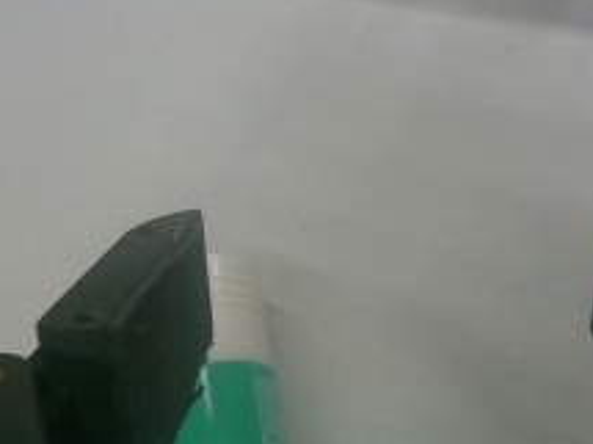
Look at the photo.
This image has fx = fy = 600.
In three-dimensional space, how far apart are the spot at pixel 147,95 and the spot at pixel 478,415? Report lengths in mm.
Close to 142 mm.
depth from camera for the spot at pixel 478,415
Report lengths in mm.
125 mm or so.
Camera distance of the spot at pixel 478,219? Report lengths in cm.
15.0 cm from the camera.
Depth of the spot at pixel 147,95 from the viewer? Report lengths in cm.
20.2 cm, roughly.
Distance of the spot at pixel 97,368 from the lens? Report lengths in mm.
70 mm.
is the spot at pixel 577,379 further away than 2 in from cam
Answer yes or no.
yes
